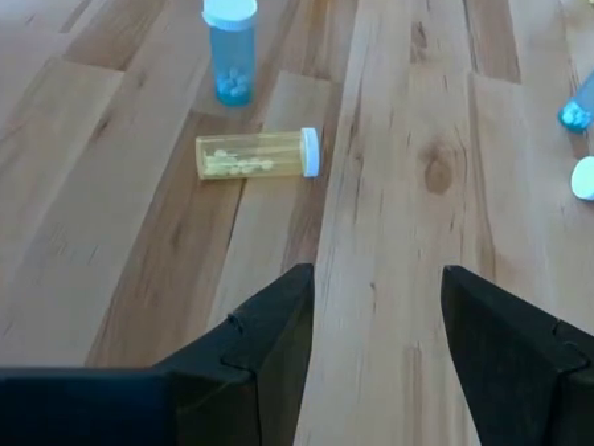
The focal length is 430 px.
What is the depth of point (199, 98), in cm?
26.2
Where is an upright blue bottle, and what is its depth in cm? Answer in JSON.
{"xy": [229, 61], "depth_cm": 23.9}
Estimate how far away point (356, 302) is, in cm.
21.6
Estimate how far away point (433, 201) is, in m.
0.26
